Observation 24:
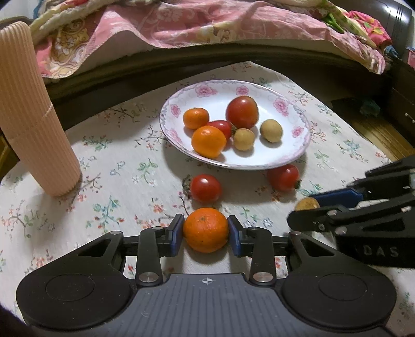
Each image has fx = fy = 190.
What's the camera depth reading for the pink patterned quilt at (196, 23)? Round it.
about 0.23 m
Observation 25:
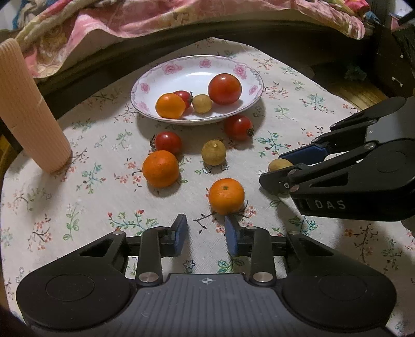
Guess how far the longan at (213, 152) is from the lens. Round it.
about 0.19 m
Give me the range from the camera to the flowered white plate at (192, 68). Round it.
about 0.30 m
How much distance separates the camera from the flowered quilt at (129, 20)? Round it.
about 0.23 m
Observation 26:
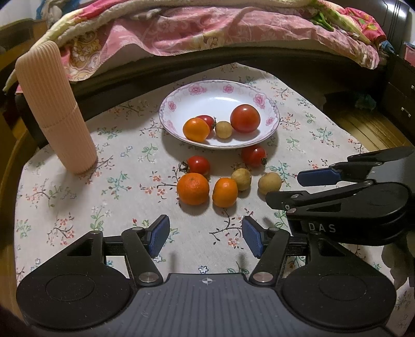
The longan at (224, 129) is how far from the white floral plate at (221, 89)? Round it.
about 0.12 m
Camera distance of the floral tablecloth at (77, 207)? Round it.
about 0.21 m
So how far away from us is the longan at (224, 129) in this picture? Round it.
about 0.27 m
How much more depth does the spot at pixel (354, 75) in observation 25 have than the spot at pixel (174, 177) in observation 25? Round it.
about 0.66 m
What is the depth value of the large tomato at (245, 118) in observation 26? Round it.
about 0.26 m
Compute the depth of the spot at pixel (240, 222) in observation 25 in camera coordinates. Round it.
about 0.17 m
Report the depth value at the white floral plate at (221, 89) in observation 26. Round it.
about 0.34 m
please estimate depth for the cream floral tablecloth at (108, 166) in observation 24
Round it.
about 0.21 m
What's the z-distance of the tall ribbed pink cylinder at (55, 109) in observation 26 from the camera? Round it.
about 0.16 m
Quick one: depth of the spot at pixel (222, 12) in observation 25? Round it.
about 0.29 m
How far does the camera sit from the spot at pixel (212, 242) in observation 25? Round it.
about 0.16 m
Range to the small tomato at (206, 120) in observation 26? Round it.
about 0.27 m
